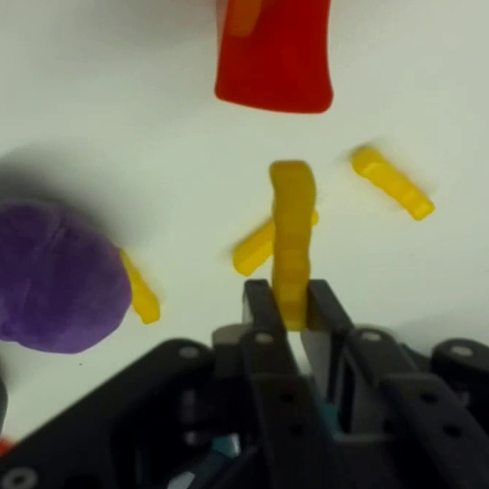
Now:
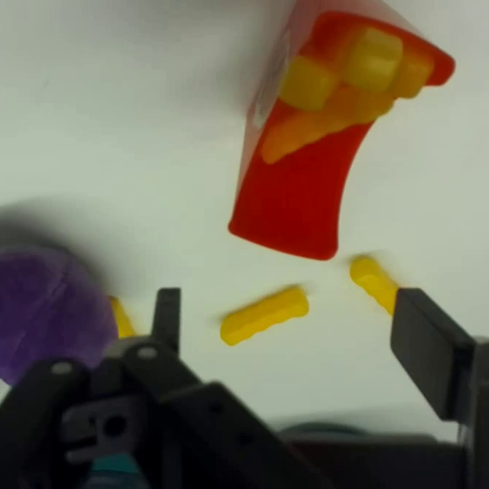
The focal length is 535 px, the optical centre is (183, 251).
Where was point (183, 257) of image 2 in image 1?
[180, 187]
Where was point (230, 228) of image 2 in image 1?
[217, 93]
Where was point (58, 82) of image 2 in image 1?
[16, 7]
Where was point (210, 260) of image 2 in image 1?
[208, 186]
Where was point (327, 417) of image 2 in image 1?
hidden
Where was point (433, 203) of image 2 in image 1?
[424, 72]
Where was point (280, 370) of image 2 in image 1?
hidden
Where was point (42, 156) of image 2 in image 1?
[16, 98]
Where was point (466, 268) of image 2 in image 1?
[471, 141]
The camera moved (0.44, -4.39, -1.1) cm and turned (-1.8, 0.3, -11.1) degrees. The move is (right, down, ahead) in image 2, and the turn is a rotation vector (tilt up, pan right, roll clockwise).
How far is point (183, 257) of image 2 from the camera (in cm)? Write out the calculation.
Same point in image 1: (180, 187)
Lens distortion: small
With the camera's turn undone = (180, 187) rotated by (1.8, -0.3, 11.1) degrees = (191, 170)
Disparity in y = 170 − 257 = -87 px
Pixels from centre = 170 − 251 = -81 px
Depth = (focal length × move down − pixels from centre × move ahead) ÷ disparity = (535 × (-4.39) − (-81) × (-1.1)) ÷ (-87) = (-2348.65 − 89.1) ÷ (-87) = -2437.75 ÷ (-87) = 28.0 cm
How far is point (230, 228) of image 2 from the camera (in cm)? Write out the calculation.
Same point in image 1: (217, 93)
Lens distortion: small
With the camera's turn undone = (217, 93) rotated by (1.8, -0.3, 11.1) degrees = (246, 84)
Disparity in y = 84 − 228 = -144 px
Pixels from centre = 84 − 251 = -167 px
Depth = (focal length × move down − pixels from centre × move ahead) ÷ disparity = (535 × (-4.39) − (-167) × (-1.1)) ÷ (-144) = (-2348.65 − 183.7) ÷ (-144) = -2532.35 ÷ (-144) = 17.6 cm
